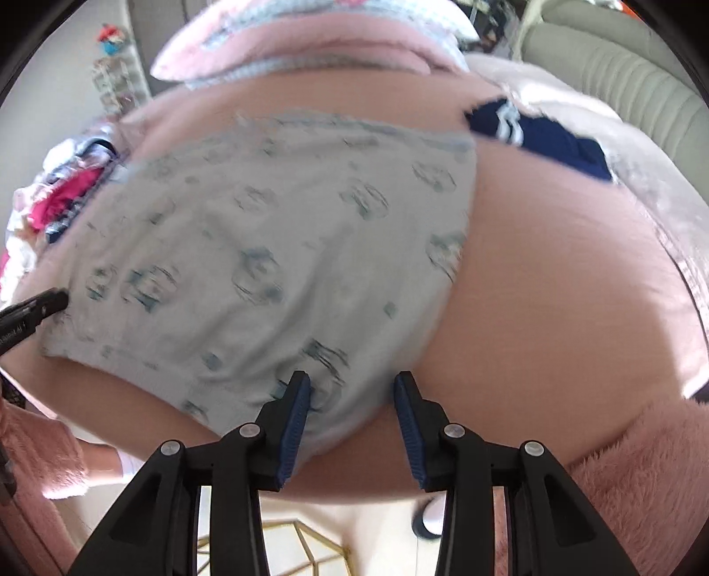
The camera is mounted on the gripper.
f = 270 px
Q: Could you check which is nearer to the camera, the navy garment at (x=540, y=137) or the pink bed at (x=553, y=283)?
A: the pink bed
Q: Check whether the distance from the camera to the point at (x=173, y=211) is below 80 millimetres. (yes/no)
A: no
Q: Work out which of the point at (x=431, y=213) and the point at (x=535, y=433) is closer to the camera.
A: the point at (x=535, y=433)
Q: Given 150 millimetres, is the point at (x=155, y=151) nearer the camera than that? (yes/no)
A: no
Q: Depth reading at the point at (x=348, y=432)? No need to be exact.
A: about 110 millimetres
Q: Need depth of the point at (x=158, y=490) from the camera. No need to be exact.
A: about 46 millimetres
